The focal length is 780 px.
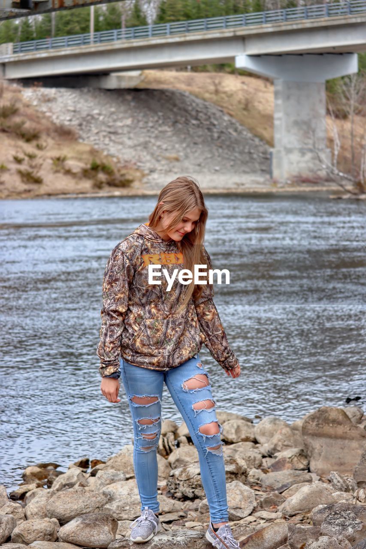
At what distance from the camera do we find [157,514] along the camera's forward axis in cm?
395

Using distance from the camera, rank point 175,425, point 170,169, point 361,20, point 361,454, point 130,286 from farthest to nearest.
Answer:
point 170,169, point 361,20, point 175,425, point 361,454, point 130,286

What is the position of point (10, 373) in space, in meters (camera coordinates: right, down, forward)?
(-1.81, 1.04, 8.22)

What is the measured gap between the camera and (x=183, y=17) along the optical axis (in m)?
69.2

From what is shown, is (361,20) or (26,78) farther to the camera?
(26,78)

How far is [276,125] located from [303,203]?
19192mm

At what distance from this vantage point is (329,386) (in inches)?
299

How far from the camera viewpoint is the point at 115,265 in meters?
3.60

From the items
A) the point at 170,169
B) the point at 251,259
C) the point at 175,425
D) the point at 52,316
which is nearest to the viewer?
the point at 175,425

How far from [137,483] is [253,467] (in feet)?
5.65

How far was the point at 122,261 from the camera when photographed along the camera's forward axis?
11.8ft

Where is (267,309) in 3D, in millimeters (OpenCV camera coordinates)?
(1258, 514, 11641)

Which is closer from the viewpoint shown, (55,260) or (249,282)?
(249,282)

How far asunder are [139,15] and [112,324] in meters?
74.4

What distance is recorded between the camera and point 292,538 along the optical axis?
3.64m

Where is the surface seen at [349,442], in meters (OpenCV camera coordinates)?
(1.15, 1.17, 5.41)

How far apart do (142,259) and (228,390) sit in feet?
13.9

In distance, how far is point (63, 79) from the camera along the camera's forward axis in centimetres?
6438

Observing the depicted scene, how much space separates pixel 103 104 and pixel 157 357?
58375 mm

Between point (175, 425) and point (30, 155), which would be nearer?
point (175, 425)

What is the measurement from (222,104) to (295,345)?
2287 inches

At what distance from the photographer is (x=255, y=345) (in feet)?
30.9

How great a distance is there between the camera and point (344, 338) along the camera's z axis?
31.7 feet
